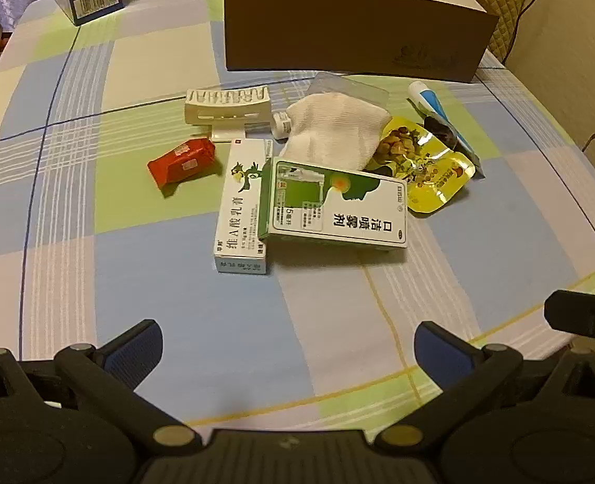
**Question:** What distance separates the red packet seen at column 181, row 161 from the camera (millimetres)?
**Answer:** About 326 mm from the camera.

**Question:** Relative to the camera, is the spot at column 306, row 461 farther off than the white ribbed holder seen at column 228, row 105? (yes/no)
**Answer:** no

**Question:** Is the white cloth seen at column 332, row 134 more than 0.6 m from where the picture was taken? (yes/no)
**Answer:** no

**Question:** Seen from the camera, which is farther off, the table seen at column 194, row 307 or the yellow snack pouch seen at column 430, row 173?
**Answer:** That's the yellow snack pouch.

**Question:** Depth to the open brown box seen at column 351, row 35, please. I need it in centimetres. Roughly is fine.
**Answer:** About 41 cm from the camera.

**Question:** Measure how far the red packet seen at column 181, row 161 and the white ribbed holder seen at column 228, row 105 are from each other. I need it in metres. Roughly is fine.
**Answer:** Around 0.07 m.

